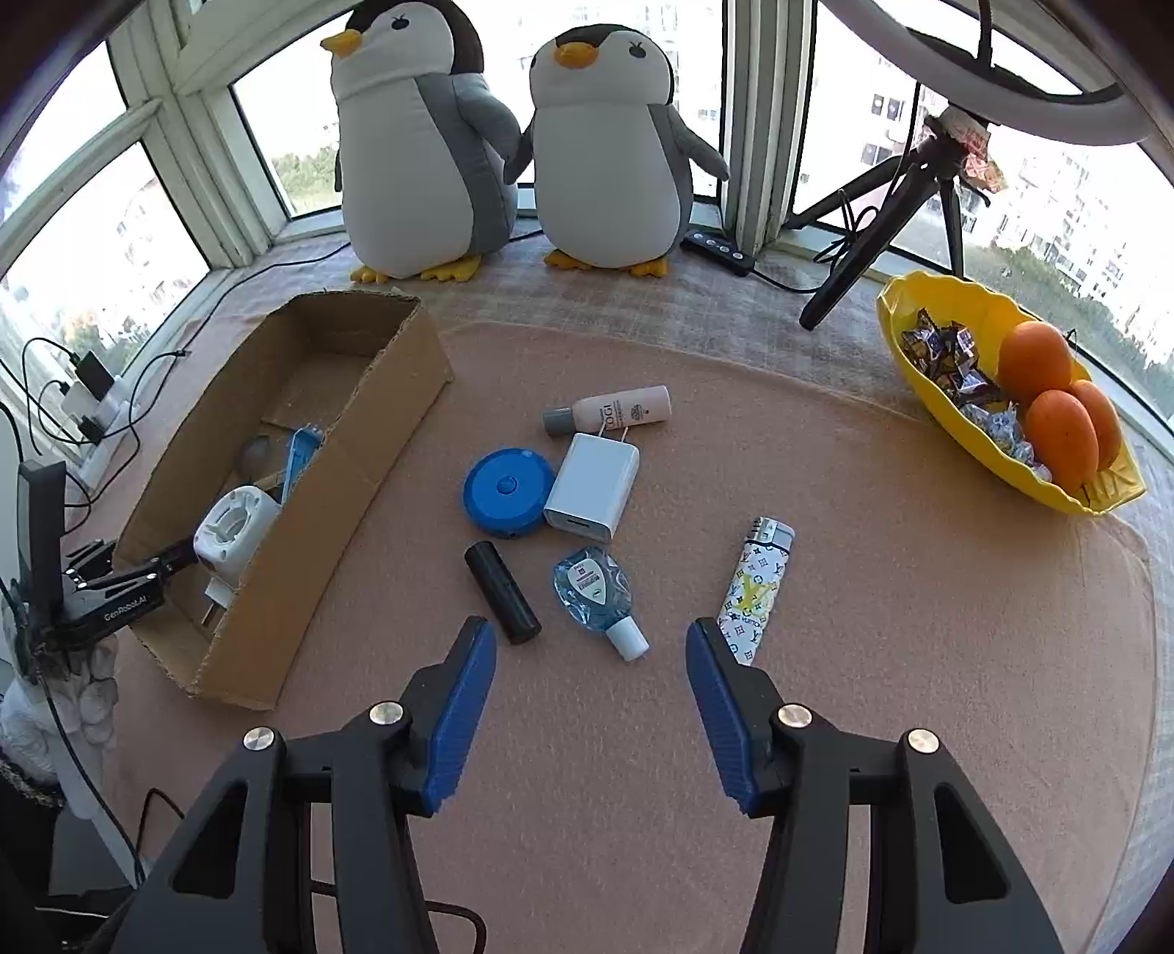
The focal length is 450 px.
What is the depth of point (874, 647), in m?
0.19
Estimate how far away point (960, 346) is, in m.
0.23
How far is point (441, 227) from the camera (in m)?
0.32
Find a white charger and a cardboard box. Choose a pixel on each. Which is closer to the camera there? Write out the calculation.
White charger: pixel (593, 485), depth ≈ 22.1 cm
Cardboard box: pixel (356, 365), depth ≈ 30.8 cm
Depths: 22.1 < 30.8
Answer: white charger
